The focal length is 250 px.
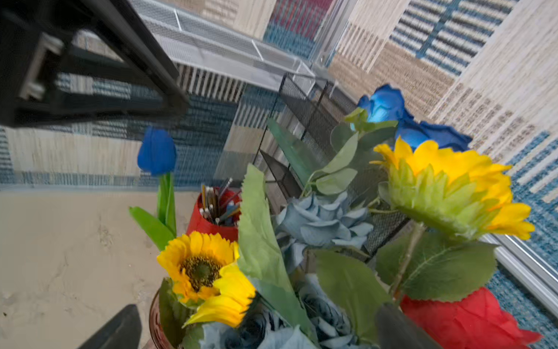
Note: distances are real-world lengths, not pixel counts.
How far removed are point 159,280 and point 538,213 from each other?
1.983ft

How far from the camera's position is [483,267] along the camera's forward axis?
0.179 metres

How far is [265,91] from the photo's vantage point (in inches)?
26.55

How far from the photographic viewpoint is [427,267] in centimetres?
19.5

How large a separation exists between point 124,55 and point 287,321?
0.155m

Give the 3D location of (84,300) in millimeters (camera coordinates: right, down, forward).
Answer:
(-334, 202, 398)

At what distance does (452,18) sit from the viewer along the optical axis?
42.2 centimetres

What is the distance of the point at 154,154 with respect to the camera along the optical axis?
0.771 feet

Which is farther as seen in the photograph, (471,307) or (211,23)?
(211,23)

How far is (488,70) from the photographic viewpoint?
1.262 ft

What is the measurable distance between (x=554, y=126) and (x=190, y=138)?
2.175ft

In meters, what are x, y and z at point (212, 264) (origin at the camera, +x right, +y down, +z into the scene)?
(-0.072, 0.091, 0.263)

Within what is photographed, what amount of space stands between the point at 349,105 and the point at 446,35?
7.15 inches

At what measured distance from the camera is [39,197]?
486mm

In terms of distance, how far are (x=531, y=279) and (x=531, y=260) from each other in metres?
0.021

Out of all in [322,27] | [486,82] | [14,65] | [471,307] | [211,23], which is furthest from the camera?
[322,27]

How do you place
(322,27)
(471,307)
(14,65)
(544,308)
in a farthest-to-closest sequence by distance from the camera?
1. (322,27)
2. (544,308)
3. (471,307)
4. (14,65)

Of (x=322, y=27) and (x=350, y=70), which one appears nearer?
(x=350, y=70)

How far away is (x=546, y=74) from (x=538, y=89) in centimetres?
1.7

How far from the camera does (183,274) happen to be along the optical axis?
23.4 centimetres

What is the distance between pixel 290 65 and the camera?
60.2 centimetres

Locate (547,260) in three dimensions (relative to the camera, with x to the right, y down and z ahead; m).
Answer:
(0.333, 0.101, 0.338)

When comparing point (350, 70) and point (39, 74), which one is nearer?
point (39, 74)
